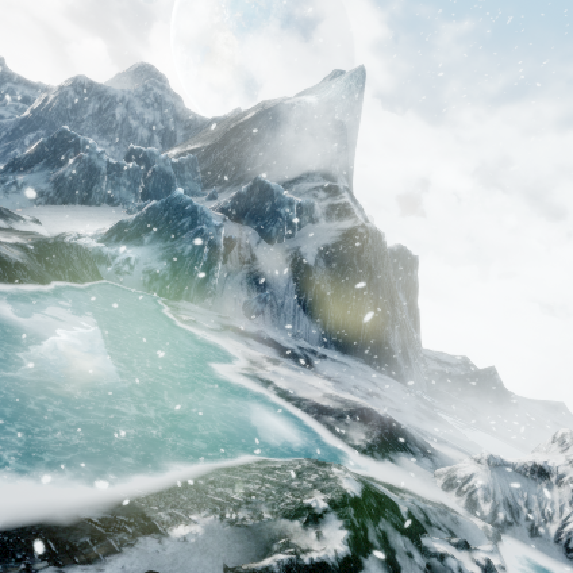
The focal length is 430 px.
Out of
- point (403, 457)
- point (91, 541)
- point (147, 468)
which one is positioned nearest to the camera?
point (91, 541)

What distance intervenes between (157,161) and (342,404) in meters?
36.0

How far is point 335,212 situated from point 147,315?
25.9 metres

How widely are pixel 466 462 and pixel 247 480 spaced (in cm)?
772

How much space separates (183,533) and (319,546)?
1585 millimetres

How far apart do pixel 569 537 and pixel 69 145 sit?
128ft

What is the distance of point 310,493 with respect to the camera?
5741 millimetres

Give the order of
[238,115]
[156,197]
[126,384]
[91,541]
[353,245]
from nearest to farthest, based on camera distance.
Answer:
[91,541] < [126,384] < [353,245] < [156,197] < [238,115]

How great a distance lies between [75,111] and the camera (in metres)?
74.7

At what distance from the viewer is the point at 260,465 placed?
6976 millimetres

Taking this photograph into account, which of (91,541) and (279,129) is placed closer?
(91,541)

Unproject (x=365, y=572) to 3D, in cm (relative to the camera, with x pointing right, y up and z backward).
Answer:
(93, -336, -484)

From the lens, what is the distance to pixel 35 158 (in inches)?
1339

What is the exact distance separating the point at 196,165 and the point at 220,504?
4433cm

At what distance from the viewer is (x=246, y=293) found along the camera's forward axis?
27842 millimetres

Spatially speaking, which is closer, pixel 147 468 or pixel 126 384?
pixel 147 468

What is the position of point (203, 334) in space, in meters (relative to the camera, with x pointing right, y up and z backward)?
(-3.41, -2.01, -17.80)

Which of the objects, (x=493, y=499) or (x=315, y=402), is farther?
(x=315, y=402)

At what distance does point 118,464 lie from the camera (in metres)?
6.24

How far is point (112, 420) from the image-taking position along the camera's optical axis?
7568mm

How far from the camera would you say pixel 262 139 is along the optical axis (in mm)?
50266

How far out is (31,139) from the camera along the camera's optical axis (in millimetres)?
70690

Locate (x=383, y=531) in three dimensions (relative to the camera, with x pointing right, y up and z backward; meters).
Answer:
(1.33, -3.38, -5.72)
